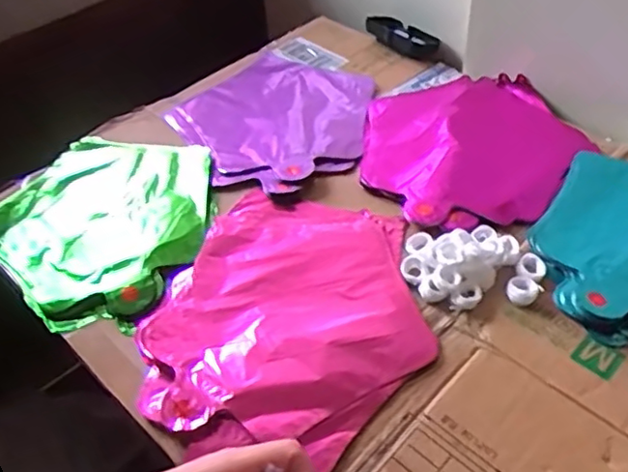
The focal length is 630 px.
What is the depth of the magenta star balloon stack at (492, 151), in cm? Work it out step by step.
Endpoints: (358, 166), (598, 148)
Actual span ≈ 26.6 cm
Span in pixels = sqrt((598 - 358)^2 + (166 - 148)^2) = 241 px
Depth = focal length * actual span / span in pixels = 630 * 26.6 / 241 = 69.5 cm
